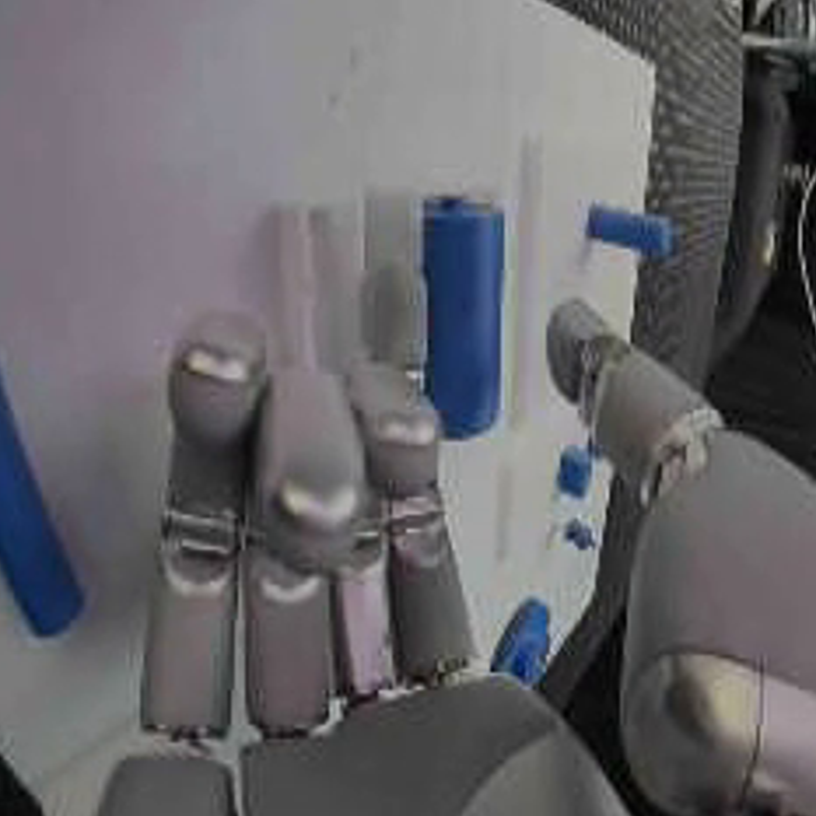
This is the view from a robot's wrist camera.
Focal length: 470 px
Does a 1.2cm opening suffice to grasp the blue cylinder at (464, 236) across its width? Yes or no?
no

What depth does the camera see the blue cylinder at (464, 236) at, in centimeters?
13.4

